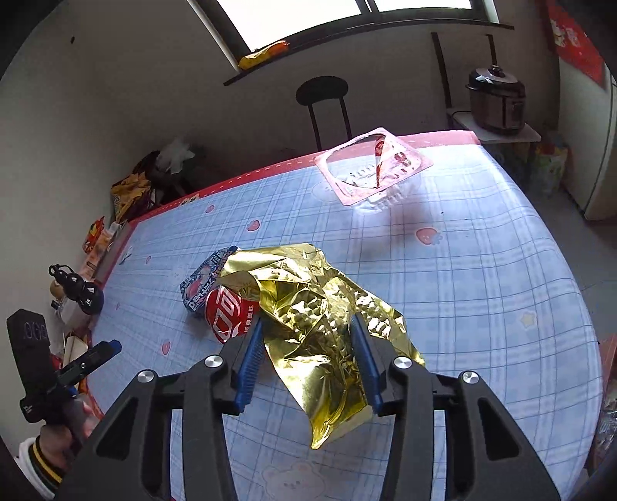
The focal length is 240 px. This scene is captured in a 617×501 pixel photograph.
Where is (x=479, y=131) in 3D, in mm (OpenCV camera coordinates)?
(744, -542, 715)

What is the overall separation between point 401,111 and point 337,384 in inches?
51.40

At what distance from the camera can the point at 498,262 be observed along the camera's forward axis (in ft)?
0.616

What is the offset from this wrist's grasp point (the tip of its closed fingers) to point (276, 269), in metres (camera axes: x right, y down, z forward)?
(-0.018, -0.029, 0.003)

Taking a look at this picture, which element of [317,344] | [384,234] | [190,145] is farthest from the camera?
[190,145]

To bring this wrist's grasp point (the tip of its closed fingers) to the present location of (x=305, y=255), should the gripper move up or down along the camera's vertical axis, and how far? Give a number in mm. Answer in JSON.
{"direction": "up", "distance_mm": 37}

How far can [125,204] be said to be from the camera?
0.911m

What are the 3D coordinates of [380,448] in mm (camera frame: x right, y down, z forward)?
(63, 164, 145)

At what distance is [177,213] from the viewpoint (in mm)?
599

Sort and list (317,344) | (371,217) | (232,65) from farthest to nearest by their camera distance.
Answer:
(232,65), (371,217), (317,344)

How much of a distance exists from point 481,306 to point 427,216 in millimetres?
130

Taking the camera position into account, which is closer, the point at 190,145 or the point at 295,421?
the point at 295,421

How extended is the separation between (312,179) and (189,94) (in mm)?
1137

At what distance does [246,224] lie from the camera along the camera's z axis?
0.406 m

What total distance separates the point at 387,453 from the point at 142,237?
0.827 meters

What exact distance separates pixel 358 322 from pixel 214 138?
55.90 inches

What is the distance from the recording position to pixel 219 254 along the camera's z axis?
1.168 ft

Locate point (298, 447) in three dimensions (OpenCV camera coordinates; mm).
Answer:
(-8, 182, 172)

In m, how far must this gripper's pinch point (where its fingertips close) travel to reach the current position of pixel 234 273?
0.050

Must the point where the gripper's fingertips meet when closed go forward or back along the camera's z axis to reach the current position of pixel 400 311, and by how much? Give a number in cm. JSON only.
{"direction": "forward", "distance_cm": 8.5}

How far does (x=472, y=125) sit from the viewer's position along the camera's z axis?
29.54 inches

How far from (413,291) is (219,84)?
4.218 ft

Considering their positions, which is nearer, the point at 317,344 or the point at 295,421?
the point at 317,344

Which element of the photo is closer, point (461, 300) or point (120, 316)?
point (461, 300)

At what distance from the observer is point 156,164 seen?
108.8 cm

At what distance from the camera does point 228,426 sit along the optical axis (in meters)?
0.208

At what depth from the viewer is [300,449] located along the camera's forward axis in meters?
0.170
